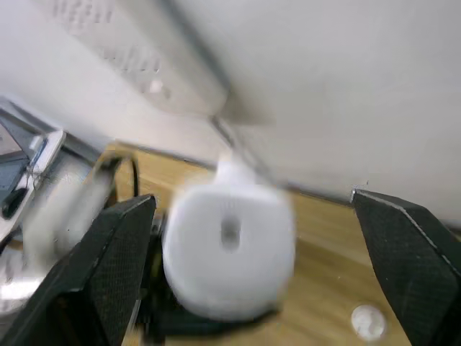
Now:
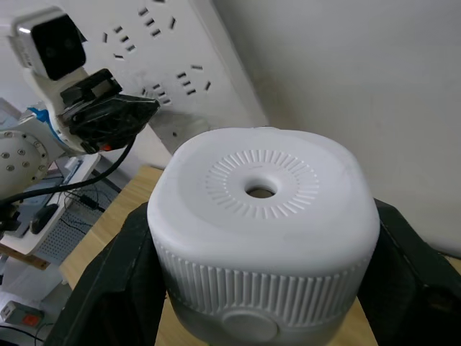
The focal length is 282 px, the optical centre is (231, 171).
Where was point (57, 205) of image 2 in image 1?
[26, 189]
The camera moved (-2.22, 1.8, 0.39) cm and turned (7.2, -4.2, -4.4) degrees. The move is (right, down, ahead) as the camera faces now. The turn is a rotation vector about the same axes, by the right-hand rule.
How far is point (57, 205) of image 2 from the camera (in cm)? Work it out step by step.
In image 1: (26, 189)
Lens distortion: too large to triangulate
Depth by eye ≈ 97.7 cm
